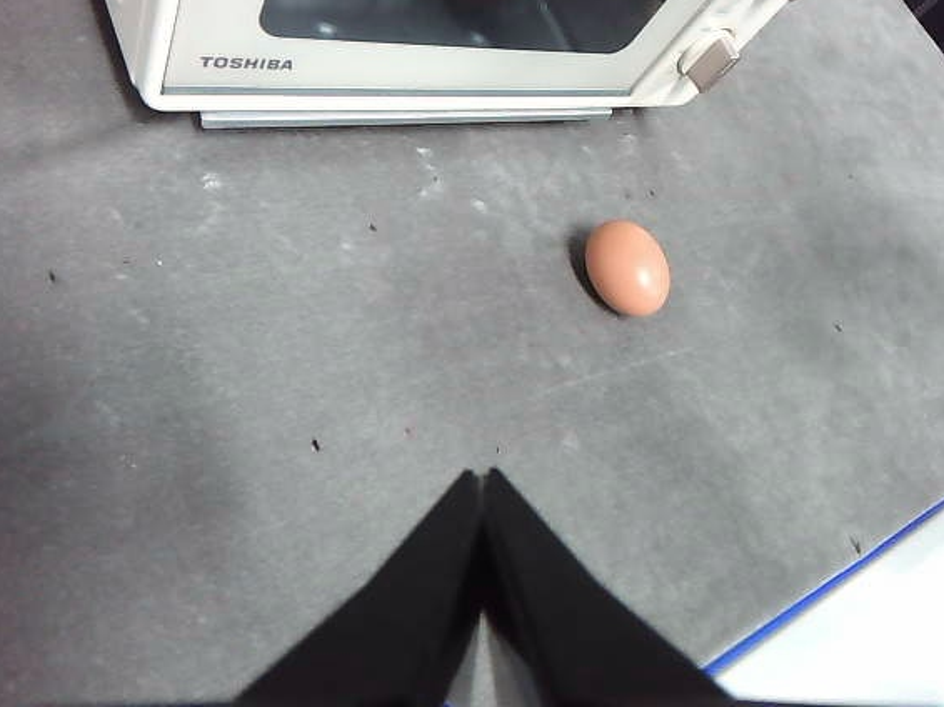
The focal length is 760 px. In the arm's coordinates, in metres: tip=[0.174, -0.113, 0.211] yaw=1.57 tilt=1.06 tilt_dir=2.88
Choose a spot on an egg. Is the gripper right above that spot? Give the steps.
Egg: at (627, 269)
Where the gripper would land: (254, 700)
Offset right in the image ~ 0.163 m
Offset up in the image ~ 0.224 m
Image right, in the arm's axes = (cos(yaw), sin(yaw)) = (cos(1.57), sin(1.57)) = (0.001, 1.000)
Image up, in the arm's axes = (-sin(yaw), cos(yaw)) = (-1.000, 0.001)
Move = offset right * image right + offset up * image up = 0.163 * (0.001, 1.000) + 0.224 * (-1.000, 0.001) = (-0.224, 0.163) m
Target = tip + move = (0.174, -0.113) + (-0.224, 0.163) = (-0.050, 0.050) m
Distance to move = sqrt((-0.224)**2 + 0.163**2) = 0.277 m
Lined up (within 0.02 m)? 0.277 >= 0.02, so no
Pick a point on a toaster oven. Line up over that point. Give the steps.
Toaster oven: at (261, 15)
Where the gripper would land: (254, 700)
Offset right in the image ~ -0.057 m
Offset up in the image ~ 0.235 m
Image right, in the arm's axes = (cos(yaw), sin(yaw)) = (cos(1.57), sin(1.57)) = (0.001, 1.000)
Image up, in the arm's axes = (-sin(yaw), cos(yaw)) = (-1.000, 0.001)
Move = offset right * image right + offset up * image up = -0.057 * (0.001, 1.000) + 0.235 * (-1.000, 0.001) = (-0.235, -0.057) m
Target = tip + move = (0.174, -0.113) + (-0.235, -0.057) = (-0.061, -0.170) m
Distance to move = sqrt((-0.235)**2 + (-0.057)**2) = 0.242 m
Lined up before the move (within 0.02 m)? 0.242 >= 0.02, so no
